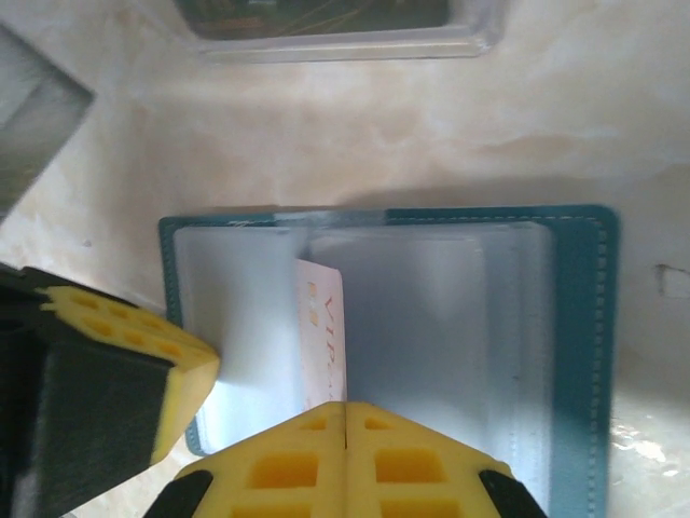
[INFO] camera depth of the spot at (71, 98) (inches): 3.5
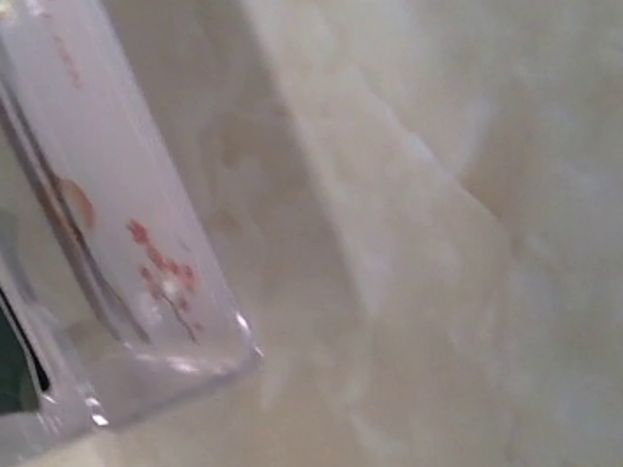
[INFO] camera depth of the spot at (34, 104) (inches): 5.4
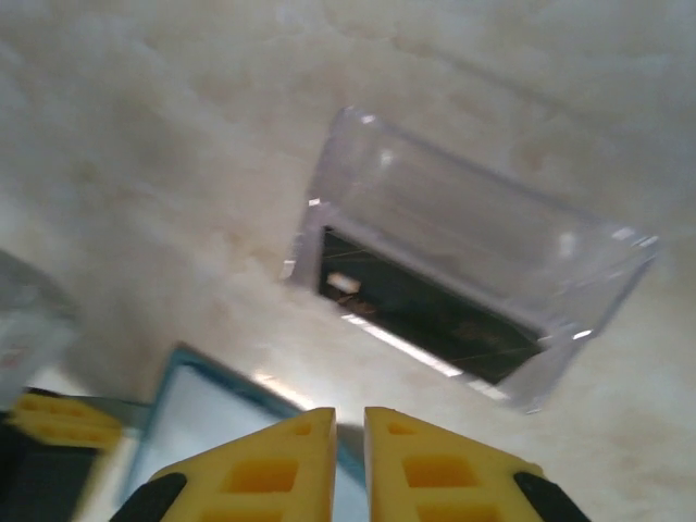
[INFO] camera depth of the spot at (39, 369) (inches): 5.9
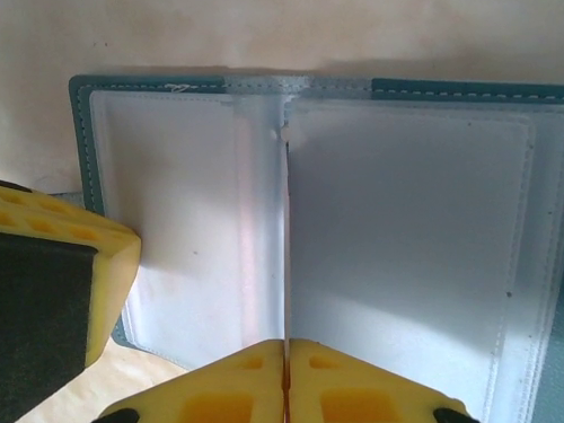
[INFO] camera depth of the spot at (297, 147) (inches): 4.7
